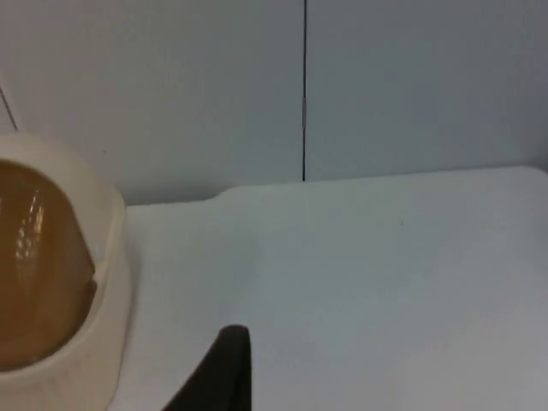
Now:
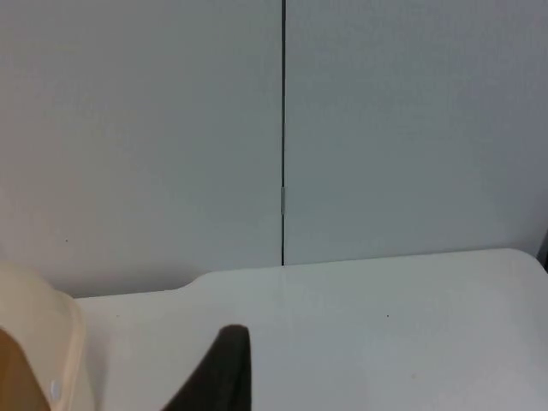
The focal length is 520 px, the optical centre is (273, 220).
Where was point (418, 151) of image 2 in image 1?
[434, 60]
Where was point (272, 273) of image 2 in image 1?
[293, 188]
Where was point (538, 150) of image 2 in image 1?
out of view
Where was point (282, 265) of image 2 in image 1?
[303, 181]
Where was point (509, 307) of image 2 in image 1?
[521, 215]
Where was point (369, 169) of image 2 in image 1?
[387, 79]
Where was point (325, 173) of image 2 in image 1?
[344, 83]
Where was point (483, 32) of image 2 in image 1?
out of view
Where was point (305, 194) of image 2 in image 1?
[325, 106]
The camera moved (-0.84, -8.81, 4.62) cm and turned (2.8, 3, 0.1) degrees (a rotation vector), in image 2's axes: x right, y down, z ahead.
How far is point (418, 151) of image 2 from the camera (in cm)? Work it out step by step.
In image 1: (434, 60)
Lens distortion: small
Without the rotation = (434, 60) rotated by (-2.8, -3, -0.1) degrees = (402, 89)
Disparity in y = 89 - 151 = -62 px
Pixels from centre = 89 - 220 = -131 px
Depth = (focal length * move down - pixels from centre * move ahead) / disparity = (520 * (-8.81) - (-131) * 4.62) / (-62) = (-4581.2 - (-605.22)) / (-62) = -3975.98 / (-62) = 64.1 cm
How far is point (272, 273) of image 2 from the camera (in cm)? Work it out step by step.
In image 1: (293, 188)
Lens distortion: small
Without the rotation = (293, 188) rotated by (-2.8, -3, -0.1) degrees = (266, 213)
Disparity in y = 213 - 273 = -60 px
Pixels from centre = 213 - 220 = -7 px
Depth = (focal length * move down - pixels from centre * move ahead) / disparity = (520 * (-8.81) - (-7) * 4.62) / (-60) = (-4581.2 - (-32.34)) / (-60) = -4548.86 / (-60) = 75.8 cm
